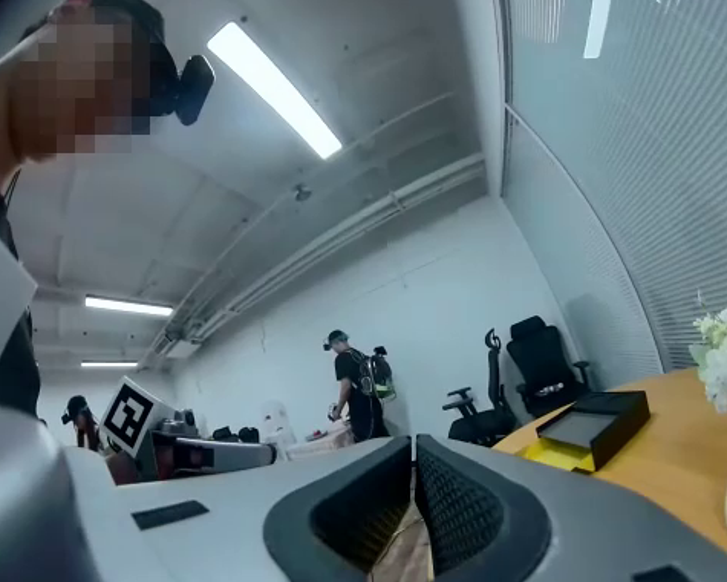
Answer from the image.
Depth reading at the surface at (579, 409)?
0.41 m, roughly.
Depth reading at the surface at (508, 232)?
2.14 m, roughly.
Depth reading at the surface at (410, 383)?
2.32 m, roughly.
